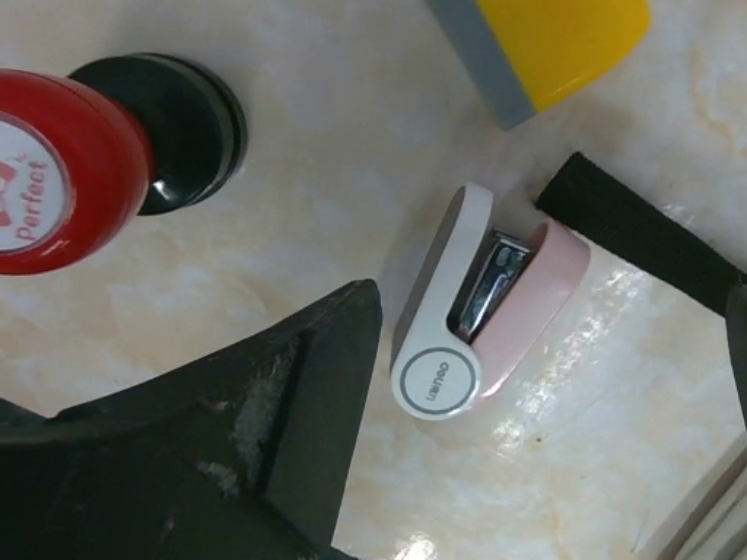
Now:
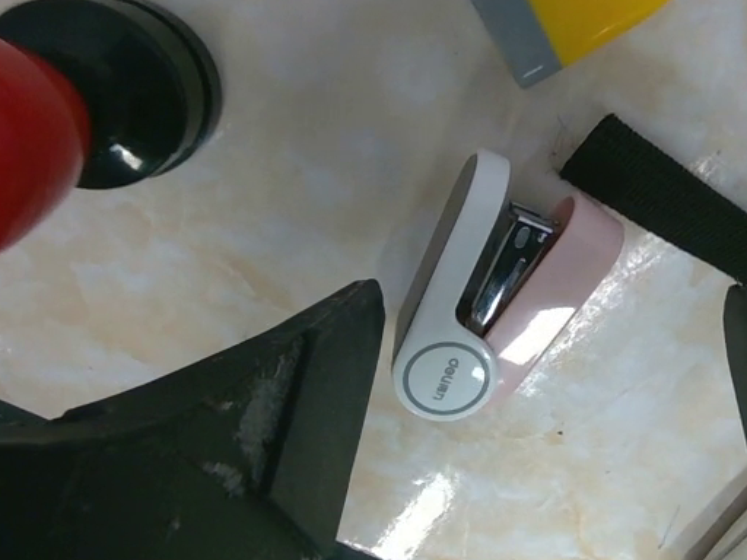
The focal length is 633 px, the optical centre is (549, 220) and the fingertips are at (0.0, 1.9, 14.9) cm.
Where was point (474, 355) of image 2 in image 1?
[463, 359]
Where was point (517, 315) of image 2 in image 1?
[499, 325]
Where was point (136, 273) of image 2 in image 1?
[163, 293]
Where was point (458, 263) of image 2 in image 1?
[449, 277]
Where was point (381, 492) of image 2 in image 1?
[374, 498]
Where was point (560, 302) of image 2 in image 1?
[536, 314]
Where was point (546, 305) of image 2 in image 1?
[524, 317]
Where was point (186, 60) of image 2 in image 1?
[221, 108]
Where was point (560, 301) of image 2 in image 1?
[536, 313]
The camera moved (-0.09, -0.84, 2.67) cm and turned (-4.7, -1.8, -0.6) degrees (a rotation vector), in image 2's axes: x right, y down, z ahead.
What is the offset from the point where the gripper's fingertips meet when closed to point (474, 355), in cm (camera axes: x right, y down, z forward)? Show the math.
In image 1: (463, 359)
Lens distortion: small
With the camera's turn undone = (463, 359) rotated by (4.7, 1.8, 0.6) degrees = (483, 304)
Parallax in y = 304 - 355 = -51 px
Pixels from centre = 304 - 220 = 84 px
Depth = (focal length * move down - pixels from centre * move ahead) / parallax = (633 * (-0.84) - 84 * 2.67) / (-51) = (-531.72 - 224.28) / (-51) = -756 / (-51) = 14.8 cm
Right of the camera = (x - centre x) * depth / focal length = (474 - 549) * 14.8 / 633 = -1.8 cm
Down from the camera = (y - centre y) * depth / focal length = (355 - 220) * 14.8 / 633 = 3.2 cm
From the fingertips = (right, down, depth) - fingertips = (-1.8, 3.2, 14.8) - (0.0, 1.9, 14.9) = (-1.8, 1.3, -0.1) cm
Would the fingertips close on that exact spot? yes
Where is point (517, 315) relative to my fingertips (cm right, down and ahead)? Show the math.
In image 1: (499, 325)
Lens distortion: small
With the camera's turn undone = (499, 325) rotated by (4.7, 1.8, 0.6) degrees = (519, 272)
Parallax in y = 272 - 315 = -43 px
Pixels from centre = 272 - 220 = 52 px
Depth = (focal length * move down - pixels from centre * move ahead) / parallax = (633 * (-0.84) - 52 * 2.67) / (-43) = (-531.72 - 138.84) / (-43) = -670.56 / (-43) = 15.6 cm
Right of the camera = (x - centre x) * depth / focal length = (517 - 549) * 15.6 / 633 = -0.8 cm
Down from the camera = (y - centre y) * depth / focal length = (315 - 220) * 15.6 / 633 = 2.3 cm
From the fingertips = (right, down, depth) - fingertips = (-0.8, 2.3, 15.6) - (0.0, 1.9, 14.9) = (-0.8, 0.4, 0.7) cm
Would the fingertips close on that exact spot? yes
